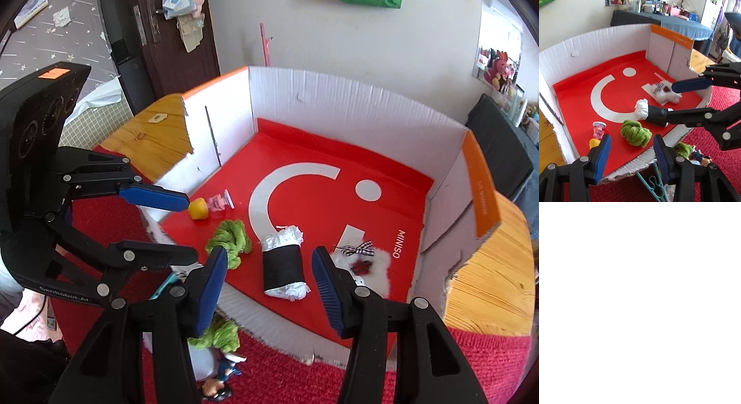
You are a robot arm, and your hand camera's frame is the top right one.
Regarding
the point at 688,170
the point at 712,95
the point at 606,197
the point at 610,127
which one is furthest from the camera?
the point at 712,95

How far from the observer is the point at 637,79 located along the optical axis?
26.5 centimetres

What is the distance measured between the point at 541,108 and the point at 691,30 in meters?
1.251

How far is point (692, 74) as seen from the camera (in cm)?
23.6

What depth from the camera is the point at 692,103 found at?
223 millimetres

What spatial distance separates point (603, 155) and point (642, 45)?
28.1cm

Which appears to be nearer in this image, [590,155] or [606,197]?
[590,155]

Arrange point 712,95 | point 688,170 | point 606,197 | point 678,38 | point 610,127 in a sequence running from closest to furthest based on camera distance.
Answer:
point 688,170 → point 606,197 → point 610,127 → point 678,38 → point 712,95

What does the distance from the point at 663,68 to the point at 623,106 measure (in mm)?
158

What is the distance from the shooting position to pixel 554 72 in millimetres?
179

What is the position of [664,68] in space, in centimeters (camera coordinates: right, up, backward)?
(6.4, 8.5, -29.1)

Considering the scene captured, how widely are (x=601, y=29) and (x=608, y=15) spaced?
1.111 meters

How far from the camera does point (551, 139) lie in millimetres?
153

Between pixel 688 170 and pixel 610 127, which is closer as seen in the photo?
pixel 688 170

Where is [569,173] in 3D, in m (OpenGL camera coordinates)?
(-0.050, -0.052, -0.060)

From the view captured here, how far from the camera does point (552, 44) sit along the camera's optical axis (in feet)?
2.552

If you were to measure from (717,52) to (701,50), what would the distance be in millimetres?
919

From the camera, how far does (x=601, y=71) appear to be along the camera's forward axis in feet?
0.841

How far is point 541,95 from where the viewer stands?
113mm

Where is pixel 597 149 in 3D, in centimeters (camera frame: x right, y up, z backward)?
(-3.5, -4.1, -8.7)

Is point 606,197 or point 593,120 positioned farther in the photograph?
point 593,120

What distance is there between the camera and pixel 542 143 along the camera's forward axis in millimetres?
143

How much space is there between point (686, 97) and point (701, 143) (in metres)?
0.101
